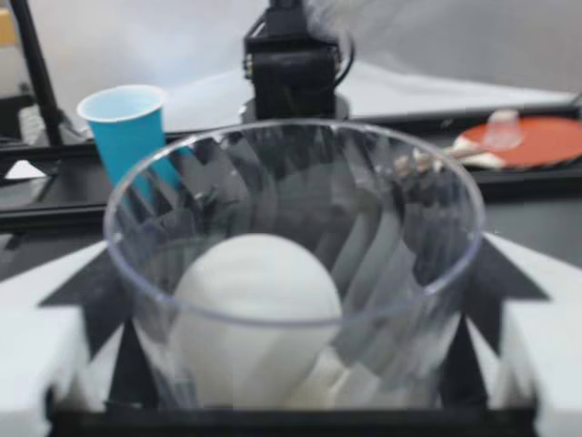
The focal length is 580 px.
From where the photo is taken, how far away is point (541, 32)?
82.8cm

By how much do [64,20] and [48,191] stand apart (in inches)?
10.58

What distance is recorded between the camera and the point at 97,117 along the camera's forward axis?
632mm

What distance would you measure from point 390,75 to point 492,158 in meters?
0.330

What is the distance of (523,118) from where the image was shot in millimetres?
761

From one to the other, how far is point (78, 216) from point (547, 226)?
50.1cm

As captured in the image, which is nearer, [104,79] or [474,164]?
[474,164]

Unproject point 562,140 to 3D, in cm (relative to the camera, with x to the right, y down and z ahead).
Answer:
(33.1, -10.4, 69.8)

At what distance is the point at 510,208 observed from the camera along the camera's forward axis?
0.622m

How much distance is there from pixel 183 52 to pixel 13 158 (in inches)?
11.53

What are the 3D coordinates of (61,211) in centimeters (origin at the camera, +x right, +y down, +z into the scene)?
(-25.2, -1.7, 64.3)

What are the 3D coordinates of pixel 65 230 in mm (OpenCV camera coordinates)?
(-246, 4, 638)

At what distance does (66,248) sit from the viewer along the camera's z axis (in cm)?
60.9

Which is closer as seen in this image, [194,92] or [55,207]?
[55,207]

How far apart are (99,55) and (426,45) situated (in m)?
0.489

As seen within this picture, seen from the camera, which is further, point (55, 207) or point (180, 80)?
point (180, 80)

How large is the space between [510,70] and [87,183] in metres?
0.630

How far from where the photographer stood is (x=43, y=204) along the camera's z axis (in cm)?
65.3

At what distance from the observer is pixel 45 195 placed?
2.296 ft

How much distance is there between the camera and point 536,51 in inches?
33.30

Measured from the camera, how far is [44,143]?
30.96 inches
